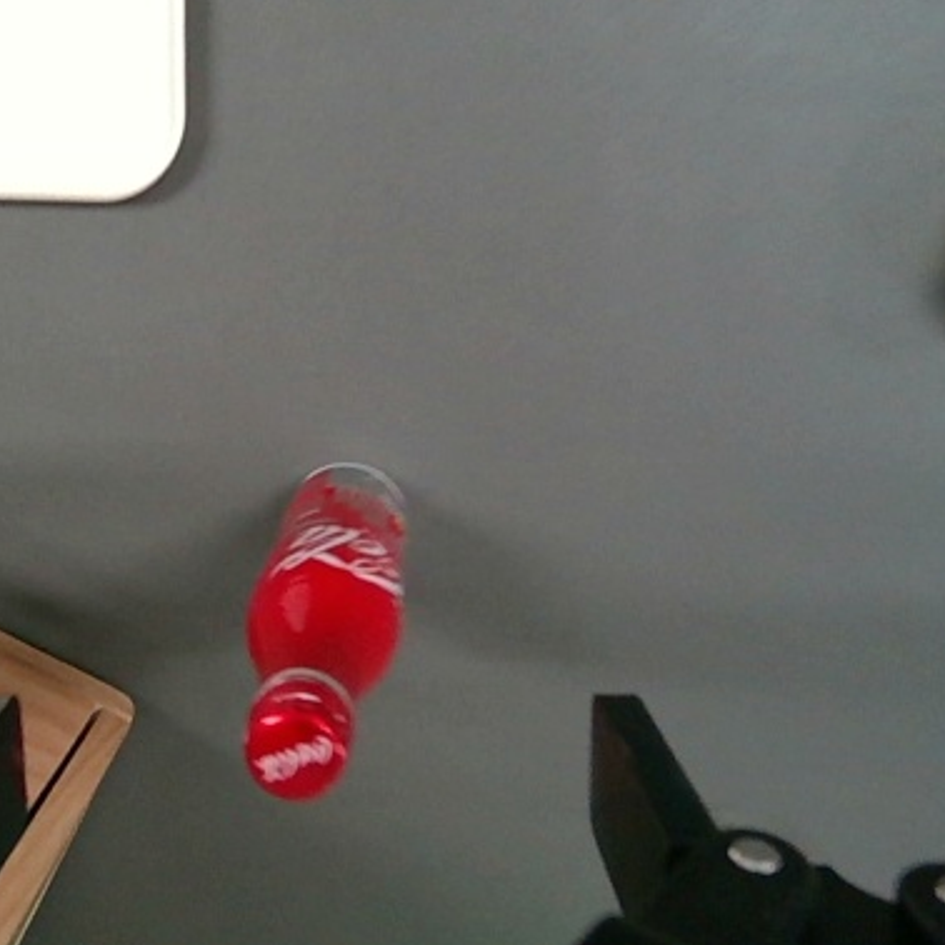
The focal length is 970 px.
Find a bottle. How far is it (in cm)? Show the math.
Pixel: (326, 606)
Edges: (248, 629), (398, 633)
Span in the image = sqrt((398 - 248)^2 + (633 - 629)^2) = 150 px
Real span: about 4.9 cm
Depth = focal length * real span / span in the image = 970 * 4.9 / 150 = 31.7 cm
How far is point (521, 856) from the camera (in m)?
0.46
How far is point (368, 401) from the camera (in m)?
0.41
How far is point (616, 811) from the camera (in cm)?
12.1
